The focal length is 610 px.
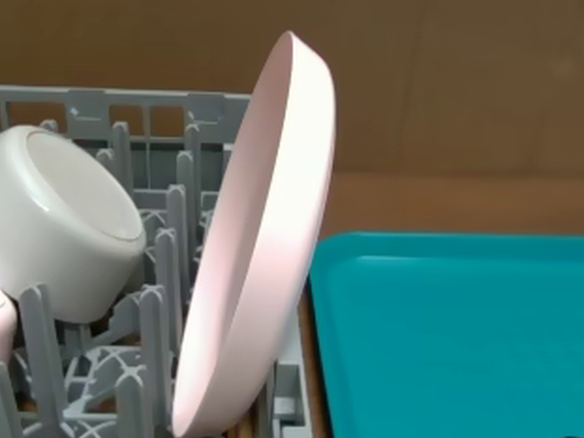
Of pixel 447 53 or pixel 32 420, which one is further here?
pixel 447 53

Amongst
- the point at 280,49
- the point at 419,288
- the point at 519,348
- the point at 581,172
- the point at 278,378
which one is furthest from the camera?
the point at 581,172

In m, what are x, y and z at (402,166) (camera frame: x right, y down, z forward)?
(0.111, -0.053, 0.630)

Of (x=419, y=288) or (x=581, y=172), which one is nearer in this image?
(x=419, y=288)

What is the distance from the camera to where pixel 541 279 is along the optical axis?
0.465 metres

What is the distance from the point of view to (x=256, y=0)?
1.775ft

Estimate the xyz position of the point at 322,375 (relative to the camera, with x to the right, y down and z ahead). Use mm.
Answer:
(17, 91, 355)

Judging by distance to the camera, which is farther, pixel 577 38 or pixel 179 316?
pixel 577 38

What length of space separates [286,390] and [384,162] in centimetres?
43.7

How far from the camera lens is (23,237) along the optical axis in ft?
0.934

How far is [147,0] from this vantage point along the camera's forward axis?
533 millimetres

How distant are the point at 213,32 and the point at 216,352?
1.109 feet

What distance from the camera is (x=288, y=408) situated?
0.216 m

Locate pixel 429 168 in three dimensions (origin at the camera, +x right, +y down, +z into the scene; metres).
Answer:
(0.138, -0.051, 0.634)

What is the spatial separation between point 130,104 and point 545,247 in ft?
1.131

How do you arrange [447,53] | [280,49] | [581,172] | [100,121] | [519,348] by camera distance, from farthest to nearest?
[581,172]
[447,53]
[100,121]
[519,348]
[280,49]

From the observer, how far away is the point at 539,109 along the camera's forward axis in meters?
0.615

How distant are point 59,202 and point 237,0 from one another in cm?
31.4

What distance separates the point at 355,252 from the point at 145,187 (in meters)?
0.184

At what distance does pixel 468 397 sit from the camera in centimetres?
34.7

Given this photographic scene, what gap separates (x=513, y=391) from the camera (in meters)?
0.353

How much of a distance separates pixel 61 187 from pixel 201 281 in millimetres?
94

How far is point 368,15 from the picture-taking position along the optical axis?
55.6 centimetres
